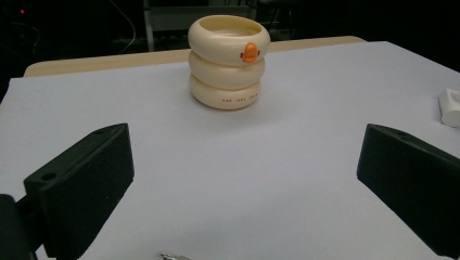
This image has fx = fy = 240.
**Question:** How wide do my fingers need to spread to hold the cream pot @ column 228, row 55? I need it in inches.
**Answer:** 3.7

**Question:** How far is the short white tube @ column 450, row 106 from the cream pot @ column 228, row 55? I need it in inches.
**Answer:** 13.6

**Question:** Range to the short white tube @ column 450, row 106? I need it in inches.
**Answer:** 13.7

